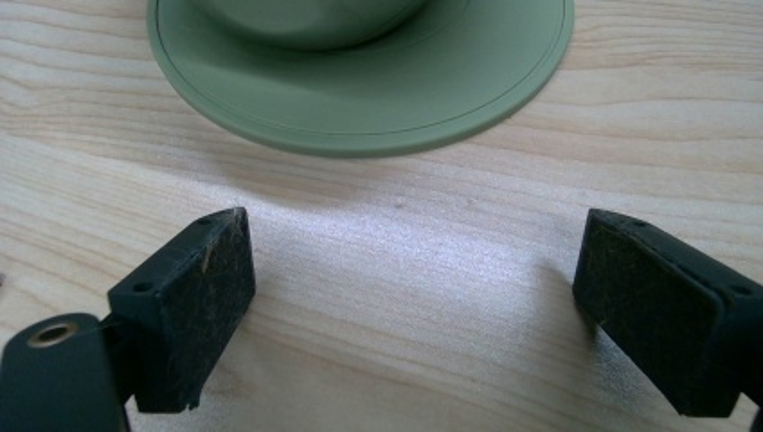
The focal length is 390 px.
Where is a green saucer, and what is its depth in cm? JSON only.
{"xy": [393, 96], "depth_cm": 12.4}
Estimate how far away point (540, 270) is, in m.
0.102
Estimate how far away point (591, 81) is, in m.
0.133
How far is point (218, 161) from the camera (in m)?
0.118
